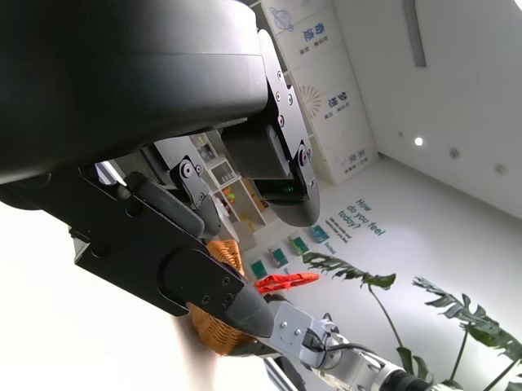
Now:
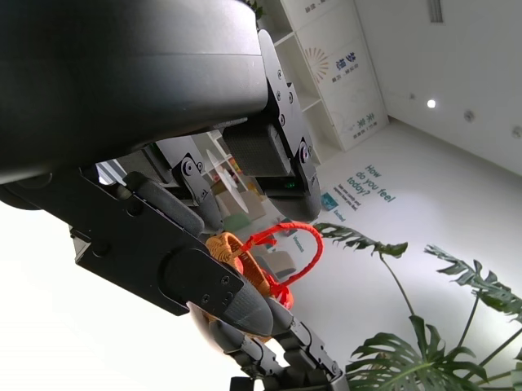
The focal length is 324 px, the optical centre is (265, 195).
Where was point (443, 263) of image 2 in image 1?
[431, 296]
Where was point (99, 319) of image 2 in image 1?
[82, 302]
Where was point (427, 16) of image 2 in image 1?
[412, 61]
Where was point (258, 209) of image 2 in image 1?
[250, 240]
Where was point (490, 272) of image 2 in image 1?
[479, 306]
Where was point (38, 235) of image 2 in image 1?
[32, 221]
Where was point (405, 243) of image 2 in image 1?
[393, 275]
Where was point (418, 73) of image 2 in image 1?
[405, 113]
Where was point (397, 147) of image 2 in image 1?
[387, 182]
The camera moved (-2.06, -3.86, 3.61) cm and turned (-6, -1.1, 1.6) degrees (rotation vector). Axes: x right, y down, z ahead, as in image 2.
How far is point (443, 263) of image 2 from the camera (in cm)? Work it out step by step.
Same point in image 1: (431, 296)
Lens distortion: small
Corrected for the turn = (431, 296) rotated by (6, 1.1, -1.6) degrees = (437, 256)
Disparity in y = 256 − 263 = -7 px, too small to triangulate
Depth ≈ 274.1 cm
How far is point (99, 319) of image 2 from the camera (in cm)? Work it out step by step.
Same point in image 1: (82, 302)
Lens distortion: small
Corrected for the turn = (82, 302) rotated by (6, 1.1, -1.6) degrees = (98, 269)
Disparity in y = 269 − 319 = -50 px
Pixels from centre = 269 − 195 = 74 px
Depth = (focal length × move down − pixels from centre × move ahead) / disparity = (324 × (-3.86) − 74 × 3.61) / (-50) = (-1250.64 − 267.14) / (-50) = -1517.78 / (-50) = 30.4 cm
